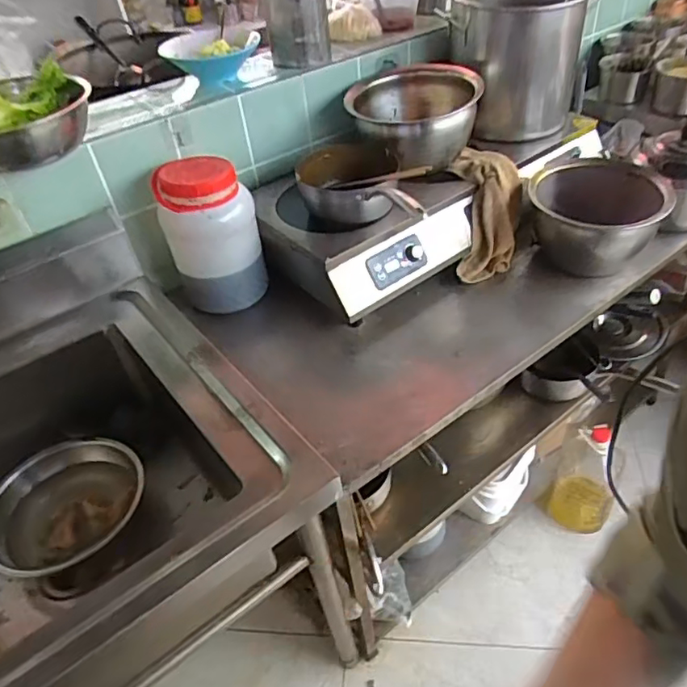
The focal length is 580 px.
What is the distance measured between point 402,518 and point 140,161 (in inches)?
33.88

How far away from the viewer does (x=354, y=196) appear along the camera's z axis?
1.071m

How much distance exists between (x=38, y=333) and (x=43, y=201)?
0.781 feet

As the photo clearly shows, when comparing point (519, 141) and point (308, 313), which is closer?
point (308, 313)

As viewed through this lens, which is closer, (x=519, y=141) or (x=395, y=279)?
(x=395, y=279)

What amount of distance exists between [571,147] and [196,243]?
83.2 centimetres

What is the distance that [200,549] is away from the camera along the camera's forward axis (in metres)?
0.728

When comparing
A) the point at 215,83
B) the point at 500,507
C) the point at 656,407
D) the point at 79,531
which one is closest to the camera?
the point at 79,531

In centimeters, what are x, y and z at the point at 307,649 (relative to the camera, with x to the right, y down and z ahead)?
(-8.3, 73.4, 137.9)

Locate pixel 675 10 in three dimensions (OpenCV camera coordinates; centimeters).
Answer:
(89.4, -89.5, 151.4)

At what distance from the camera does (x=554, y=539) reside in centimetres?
146.5

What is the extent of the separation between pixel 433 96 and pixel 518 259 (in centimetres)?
39.9

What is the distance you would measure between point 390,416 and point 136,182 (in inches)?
25.52

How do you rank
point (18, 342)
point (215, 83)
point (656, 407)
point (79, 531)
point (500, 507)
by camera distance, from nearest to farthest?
point (79, 531) < point (18, 342) < point (215, 83) < point (500, 507) < point (656, 407)

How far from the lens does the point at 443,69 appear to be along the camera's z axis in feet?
3.986

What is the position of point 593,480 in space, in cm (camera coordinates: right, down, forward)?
(63.1, 34.6, 140.1)

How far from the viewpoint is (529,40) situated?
110.5cm

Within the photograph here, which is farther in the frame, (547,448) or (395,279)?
(547,448)

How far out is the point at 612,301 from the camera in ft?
3.689

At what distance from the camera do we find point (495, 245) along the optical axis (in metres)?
1.174

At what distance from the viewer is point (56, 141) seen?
995 millimetres

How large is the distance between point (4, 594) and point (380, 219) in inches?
35.75

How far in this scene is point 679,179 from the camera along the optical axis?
43.67 inches
